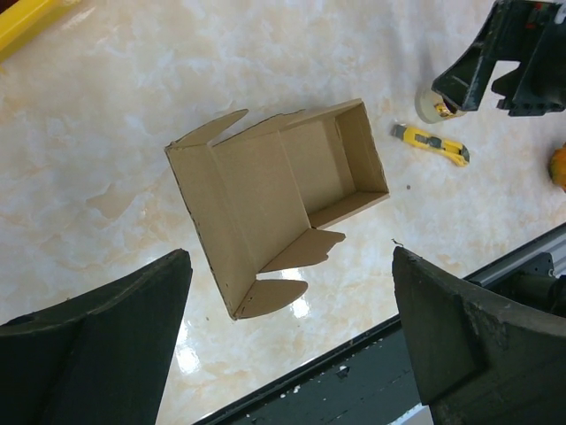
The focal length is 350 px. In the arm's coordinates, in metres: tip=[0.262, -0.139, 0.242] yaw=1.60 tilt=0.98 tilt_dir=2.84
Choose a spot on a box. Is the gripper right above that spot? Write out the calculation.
Box: at (262, 190)
Spot straight below the gripper: (233, 246)
Gap right in the picture ≈ 0.037 m
Gap up in the picture ≈ 0.042 m
Picture right, in the arm's axes = (cos(yaw), sin(yaw)) = (cos(1.60), sin(1.60)) = (-0.029, 1.000)
Picture up, in the arm's axes = (-sin(yaw), cos(yaw)) = (-1.000, -0.029)
Move = gap right · picture right + gap up · picture up = 0.037 · (-0.029, 1.000) + 0.042 · (-1.000, -0.029) = (-0.043, 0.036) m
New position = tip + move = (0.262, -0.139) + (-0.043, 0.036) = (0.219, -0.103) m
Distance to move = √((-0.043)² + 0.036²) = 0.056 m
Lined up (within 0.02 m)? 0.056 ≥ 0.02, so no
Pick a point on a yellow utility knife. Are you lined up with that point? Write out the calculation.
Yellow utility knife: at (455, 150)
Spot straight below the gripper: (233, 246)
Gap right in the picture ≈ 0.366 m
Gap up in the picture ≈ 0.120 m
Picture right, in the arm's axes = (cos(yaw), sin(yaw)) = (cos(1.60), sin(1.60)) = (-0.029, 1.000)
Picture up, in the arm's axes = (-sin(yaw), cos(yaw)) = (-1.000, -0.029)
Move = gap right · picture right + gap up · picture up = 0.366 · (-0.029, 1.000) + 0.120 · (-1.000, -0.029) = (-0.131, 0.363) m
New position = tip + move = (0.262, -0.139) + (-0.131, 0.363) = (0.131, 0.224) m
Distance to move = √((-0.131)² + 0.363²) = 0.386 m
Lined up (within 0.02 m)? 0.386 ≥ 0.02, so no
